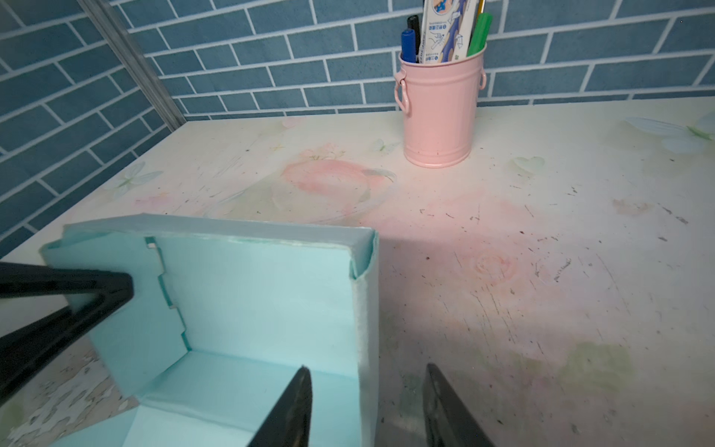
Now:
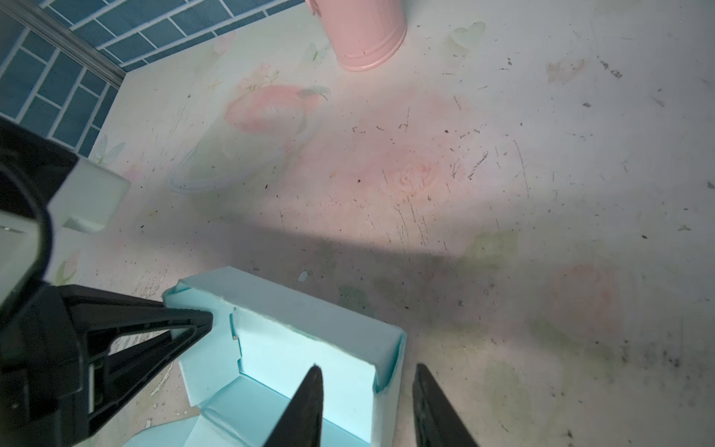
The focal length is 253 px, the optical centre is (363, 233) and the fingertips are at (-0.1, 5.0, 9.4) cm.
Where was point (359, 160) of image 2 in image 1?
[427, 239]
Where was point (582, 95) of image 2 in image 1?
[655, 230]
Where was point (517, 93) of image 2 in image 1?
[588, 215]
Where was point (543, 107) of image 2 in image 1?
[619, 232]
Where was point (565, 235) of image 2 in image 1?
[687, 364]
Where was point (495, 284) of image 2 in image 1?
[616, 410]
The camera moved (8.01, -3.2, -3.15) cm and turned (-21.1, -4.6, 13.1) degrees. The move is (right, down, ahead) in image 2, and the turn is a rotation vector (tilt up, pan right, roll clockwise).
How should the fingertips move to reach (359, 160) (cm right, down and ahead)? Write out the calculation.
Same point in image 1: (427, 239)
Lens distortion: small
Corrected for the turn = (427, 239) rotated by (21.1, 4.6, -13.1) degrees = (443, 123)
Disparity in x = 443 − 359 = 84 px
Pixels from centre = 443 − 363 = 80 px
Depth = (focal length × move right − pixels from centre × move ahead) / disparity = (253 × 8.01 − 80 × (-3.15)) / 84 = (2026.53 − (-252)) / 84 = 2278.53 / 84 = 27.1 cm
Right of the camera ≈ -0.5 cm
Down from the camera ≈ -7.3 cm
Offset = (right, down, depth) − fingertips = (-0.5, -7.3, 27.1) − (-0.1, 5.0, 9.4) = (-0.4, -12.3, 17.7) cm
Between the fingers? no
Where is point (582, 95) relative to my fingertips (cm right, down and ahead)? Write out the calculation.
Same point in image 1: (655, 230)
Lens distortion: small
Corrected for the turn = (655, 230) rotated by (21.1, 4.6, -13.1) degrees = (733, 36)
Disparity in x = 733 − 582 = 151 px
Pixels from centre = 733 − 363 = 370 px
Depth = (focal length × move right − pixels from centre × move ahead) / disparity = (253 × 8.01 − 370 × (-3.15)) / 151 = (2026.53 − (-1165.5)) / 151 = 3192.03 / 151 = 21.1 cm
Right of the camera ≈ 18.3 cm
Down from the camera ≈ -10.8 cm
Offset = (right, down, depth) − fingertips = (18.3, -10.8, 21.1) − (-0.1, 5.0, 9.4) = (18.4, -15.8, 11.7) cm
Between the fingers? no
